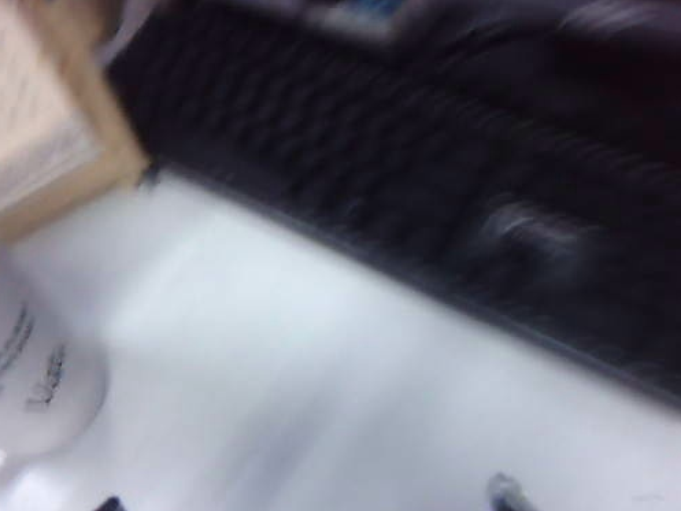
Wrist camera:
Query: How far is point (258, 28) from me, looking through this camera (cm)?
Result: ~43.6 cm
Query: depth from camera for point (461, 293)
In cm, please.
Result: ~32.3 cm
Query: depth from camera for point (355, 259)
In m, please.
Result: ~0.361 m
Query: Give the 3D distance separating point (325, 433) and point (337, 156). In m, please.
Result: ~0.158 m
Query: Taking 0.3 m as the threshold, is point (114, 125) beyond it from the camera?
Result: Yes
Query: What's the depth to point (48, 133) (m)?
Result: ~0.380 m
